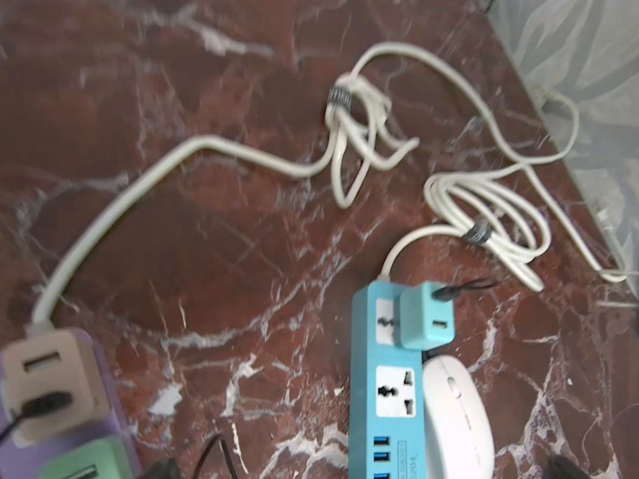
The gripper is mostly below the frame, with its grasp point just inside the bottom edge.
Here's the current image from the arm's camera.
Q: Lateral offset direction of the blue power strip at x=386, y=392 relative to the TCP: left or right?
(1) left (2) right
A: 2
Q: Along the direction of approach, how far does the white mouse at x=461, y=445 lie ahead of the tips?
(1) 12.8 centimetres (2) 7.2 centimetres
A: 1
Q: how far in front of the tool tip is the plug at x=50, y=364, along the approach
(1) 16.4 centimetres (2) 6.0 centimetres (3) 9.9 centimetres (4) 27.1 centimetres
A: 2
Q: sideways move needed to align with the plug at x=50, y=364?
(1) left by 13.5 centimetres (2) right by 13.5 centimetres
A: 1
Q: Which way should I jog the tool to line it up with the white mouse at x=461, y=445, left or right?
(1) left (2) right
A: 2
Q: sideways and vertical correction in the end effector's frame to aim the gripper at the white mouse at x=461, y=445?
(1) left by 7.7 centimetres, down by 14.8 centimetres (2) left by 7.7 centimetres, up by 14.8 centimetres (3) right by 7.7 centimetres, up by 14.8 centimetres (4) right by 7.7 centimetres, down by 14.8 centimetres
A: 4
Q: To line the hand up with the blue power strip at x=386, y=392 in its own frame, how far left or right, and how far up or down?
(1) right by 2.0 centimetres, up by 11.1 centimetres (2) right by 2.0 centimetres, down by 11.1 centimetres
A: 2
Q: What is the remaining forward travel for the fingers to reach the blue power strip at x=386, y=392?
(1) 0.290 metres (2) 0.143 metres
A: 2
